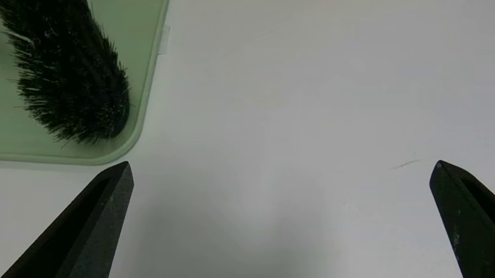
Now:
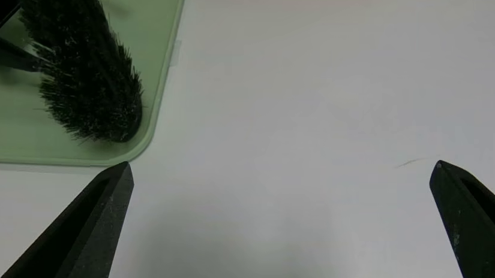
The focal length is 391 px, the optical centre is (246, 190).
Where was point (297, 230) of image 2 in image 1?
[292, 233]
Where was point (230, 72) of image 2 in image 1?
[222, 62]
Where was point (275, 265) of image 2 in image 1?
[270, 269]
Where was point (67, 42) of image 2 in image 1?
[47, 33]
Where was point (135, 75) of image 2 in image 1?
[122, 72]
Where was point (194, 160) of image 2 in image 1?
[185, 158]
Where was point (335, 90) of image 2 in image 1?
[332, 83]
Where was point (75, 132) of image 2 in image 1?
[58, 133]
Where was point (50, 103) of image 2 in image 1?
[30, 101]
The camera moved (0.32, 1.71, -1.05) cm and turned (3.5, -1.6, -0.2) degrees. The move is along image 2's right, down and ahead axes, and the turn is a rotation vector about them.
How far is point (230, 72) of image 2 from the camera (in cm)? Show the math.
Match in image 1: (222, 62)
Lens distortion: small
With the camera's turn undone = (222, 62) rotated by (-3.5, 1.6, 0.2) degrees = (234, 88)
Disparity in y = 88 - 72 = 16 px
Pixels from centre = 88 - 190 = -102 px
Depth = (focal length * move down - pixels from centre * move ahead) / disparity = (391 * 1.71 - (-102) * (-1.05)) / 16 = (668.61 - 107.1) / 16 = 561.51 / 16 = 35.1 cm
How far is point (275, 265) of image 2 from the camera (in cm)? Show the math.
Match in image 1: (270, 269)
Lens distortion: small
With the camera's turn undone = (270, 269) rotated by (-3.5, 1.6, 0.2) degrees = (281, 295)
Disparity in y = 295 - 265 = 30 px
Pixels from centre = 295 - 190 = 105 px
Depth = (focal length * move down - pixels from centre * move ahead) / disparity = (391 * 1.71 - 105 * (-1.05)) / 30 = (668.61 - (-110.25)) / 30 = 778.86 / 30 = 26.0 cm
